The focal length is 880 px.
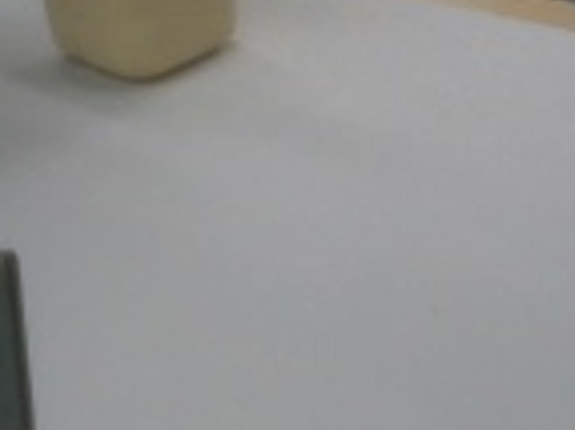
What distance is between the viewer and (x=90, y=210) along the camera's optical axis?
364 mm

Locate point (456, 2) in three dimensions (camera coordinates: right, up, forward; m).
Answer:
(0.113, 0.143, 0.590)

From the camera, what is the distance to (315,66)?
470 millimetres

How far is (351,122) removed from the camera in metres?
0.418

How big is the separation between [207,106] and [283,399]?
0.203 m

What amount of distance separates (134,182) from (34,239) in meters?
0.052

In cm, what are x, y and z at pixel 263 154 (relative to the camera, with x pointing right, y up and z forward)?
(-1.1, 2.7, 39.6)

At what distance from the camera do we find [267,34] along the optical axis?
0.509 metres

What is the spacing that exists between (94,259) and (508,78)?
0.770 feet

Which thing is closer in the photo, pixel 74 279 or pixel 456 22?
pixel 74 279

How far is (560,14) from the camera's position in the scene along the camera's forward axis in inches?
22.30

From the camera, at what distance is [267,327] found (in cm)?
30.1

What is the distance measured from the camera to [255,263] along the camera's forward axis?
331 millimetres

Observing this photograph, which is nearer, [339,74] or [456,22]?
[339,74]

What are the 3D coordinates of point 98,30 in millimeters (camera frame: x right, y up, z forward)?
(-96, 94, 448)

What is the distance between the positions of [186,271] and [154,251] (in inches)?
0.77

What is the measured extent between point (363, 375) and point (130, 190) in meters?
0.146

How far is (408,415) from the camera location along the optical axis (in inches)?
10.41

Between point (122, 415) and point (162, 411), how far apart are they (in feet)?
0.041

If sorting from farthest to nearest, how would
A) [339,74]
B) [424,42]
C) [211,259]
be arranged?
[424,42]
[339,74]
[211,259]

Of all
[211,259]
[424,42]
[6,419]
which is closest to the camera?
[6,419]

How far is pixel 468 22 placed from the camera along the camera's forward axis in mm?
510

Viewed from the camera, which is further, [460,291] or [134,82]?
[134,82]
